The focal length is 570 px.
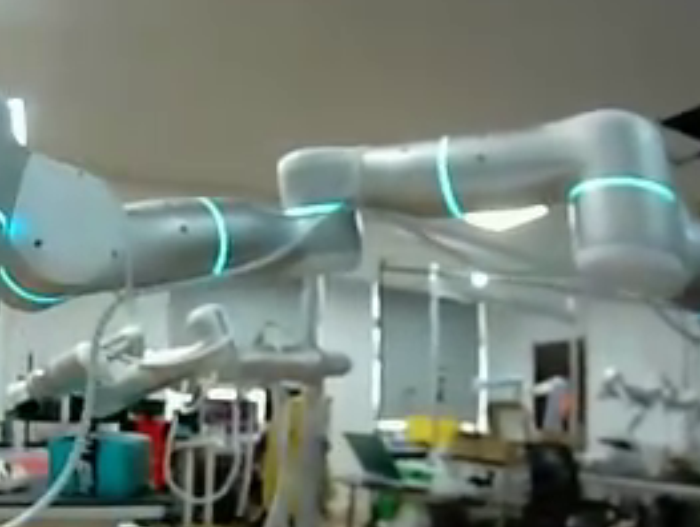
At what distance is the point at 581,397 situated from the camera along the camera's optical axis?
5181 mm

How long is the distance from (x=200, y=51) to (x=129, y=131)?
3.036ft

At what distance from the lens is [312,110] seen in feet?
10.253

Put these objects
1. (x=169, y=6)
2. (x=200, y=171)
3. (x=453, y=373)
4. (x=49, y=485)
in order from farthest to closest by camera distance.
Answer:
(x=453, y=373) > (x=200, y=171) > (x=169, y=6) > (x=49, y=485)

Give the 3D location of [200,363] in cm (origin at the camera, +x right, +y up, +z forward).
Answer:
(-39.0, -26.1, 142.7)

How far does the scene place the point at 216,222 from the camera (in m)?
0.602

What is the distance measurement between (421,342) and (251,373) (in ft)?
10.933

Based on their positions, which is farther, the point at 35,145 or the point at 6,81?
the point at 35,145

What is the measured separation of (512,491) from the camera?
128.08 inches

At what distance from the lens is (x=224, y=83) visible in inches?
110.12

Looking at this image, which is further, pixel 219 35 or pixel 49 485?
pixel 219 35

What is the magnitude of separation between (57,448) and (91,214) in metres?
1.117

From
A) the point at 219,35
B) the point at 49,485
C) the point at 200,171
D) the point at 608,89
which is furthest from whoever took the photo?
the point at 200,171

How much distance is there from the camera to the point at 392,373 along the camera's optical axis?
192.15 inches

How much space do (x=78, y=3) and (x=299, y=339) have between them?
1678mm

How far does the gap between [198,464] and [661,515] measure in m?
3.726

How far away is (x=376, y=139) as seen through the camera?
347.4 cm

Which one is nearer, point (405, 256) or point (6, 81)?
point (6, 81)

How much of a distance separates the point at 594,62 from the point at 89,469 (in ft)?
9.032

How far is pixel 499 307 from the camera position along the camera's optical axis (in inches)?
210.69

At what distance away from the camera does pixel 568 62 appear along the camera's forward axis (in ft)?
8.279

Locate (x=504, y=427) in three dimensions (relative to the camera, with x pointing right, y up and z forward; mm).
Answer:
(1231, -1164, 4138)

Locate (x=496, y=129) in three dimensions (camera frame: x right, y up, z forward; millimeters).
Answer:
(893, 827, 3244)
